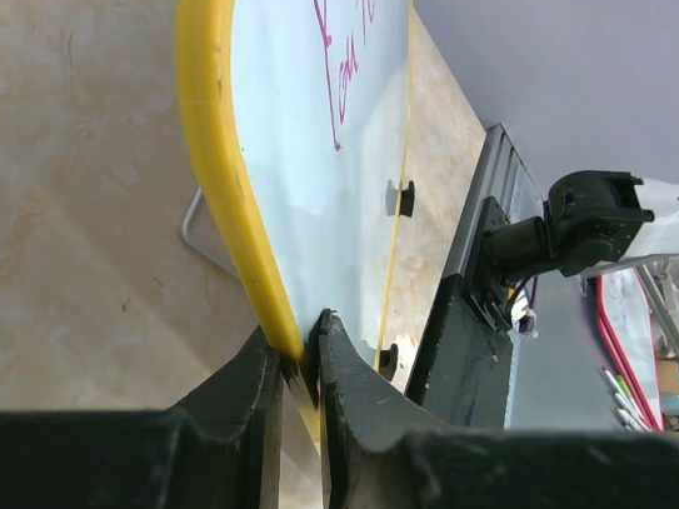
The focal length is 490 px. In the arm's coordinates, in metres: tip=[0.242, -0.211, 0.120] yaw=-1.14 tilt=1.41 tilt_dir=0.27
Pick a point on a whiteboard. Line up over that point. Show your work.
Whiteboard: at (319, 30)
Going straight down, the gripper lands at: (139, 388)
Error right in the image ≈ -0.041 m, ignoring height (the point only appears right of the landing spot because of the viewpoint)
Error up in the image ≈ 0.050 m
Image right, in the arm's axes = (cos(yaw), sin(yaw)) = (cos(-1.14), sin(-1.14)) = (0.418, -0.909)
Image up, in the arm's axes = (-sin(yaw), cos(yaw)) = (0.909, 0.418)
Move = error right · image right + error up · image up = -0.041 · (0.418, -0.909) + 0.050 · (0.909, 0.418) = (0.028, 0.058) m
New position = tip + move = (0.242, -0.211) + (0.028, 0.058) = (0.270, -0.153) m
Length of the move = √(0.028² + 0.058²) = 0.064 m
Already lined up (within 0.02 m)? 0.064 ≥ 0.02, so no
